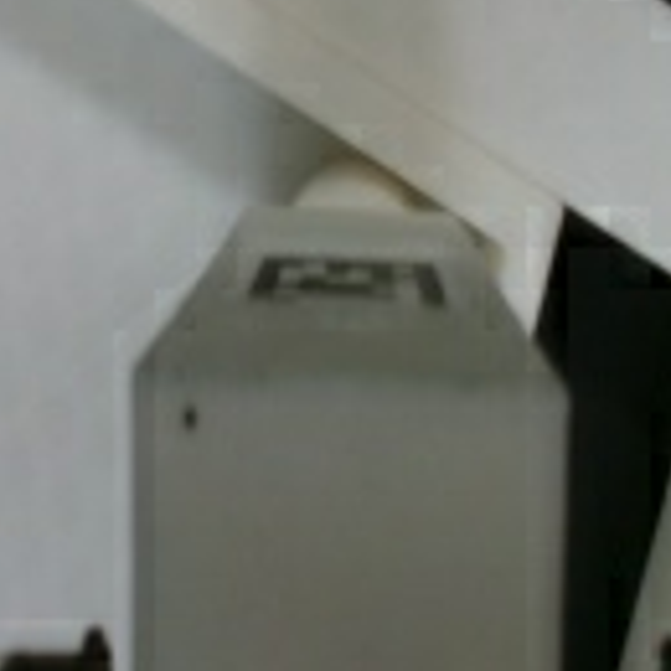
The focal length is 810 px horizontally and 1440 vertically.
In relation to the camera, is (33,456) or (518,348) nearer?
(518,348)

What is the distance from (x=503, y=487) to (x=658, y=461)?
4.40 inches

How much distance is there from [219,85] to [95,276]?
0.032m

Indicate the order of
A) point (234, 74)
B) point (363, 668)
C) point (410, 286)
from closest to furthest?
1. point (363, 668)
2. point (410, 286)
3. point (234, 74)

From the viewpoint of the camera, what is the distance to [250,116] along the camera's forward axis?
15.1 cm

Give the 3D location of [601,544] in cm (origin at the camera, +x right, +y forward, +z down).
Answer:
(5.1, 15.9, 2.3)

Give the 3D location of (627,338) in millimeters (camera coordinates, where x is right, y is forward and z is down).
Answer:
(54, 153, 0)

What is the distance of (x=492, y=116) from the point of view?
0.123 meters

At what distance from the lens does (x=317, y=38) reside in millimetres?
123

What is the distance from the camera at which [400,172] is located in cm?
12.5

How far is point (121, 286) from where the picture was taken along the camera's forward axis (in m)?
0.157

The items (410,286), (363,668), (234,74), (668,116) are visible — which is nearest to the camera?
(363,668)

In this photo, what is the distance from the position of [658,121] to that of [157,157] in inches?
3.45

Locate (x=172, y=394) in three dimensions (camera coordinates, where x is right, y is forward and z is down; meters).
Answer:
(-0.011, 0.057, 0.002)

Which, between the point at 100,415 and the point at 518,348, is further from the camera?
the point at 100,415

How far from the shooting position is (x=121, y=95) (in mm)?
152

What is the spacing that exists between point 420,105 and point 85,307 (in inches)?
2.85

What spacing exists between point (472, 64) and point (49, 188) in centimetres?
8.3

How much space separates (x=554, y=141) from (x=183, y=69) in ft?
0.225

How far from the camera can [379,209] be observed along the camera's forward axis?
0.131m

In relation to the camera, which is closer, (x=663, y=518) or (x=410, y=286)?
(x=410, y=286)

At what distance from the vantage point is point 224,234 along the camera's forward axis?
154 mm

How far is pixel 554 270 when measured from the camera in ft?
0.499
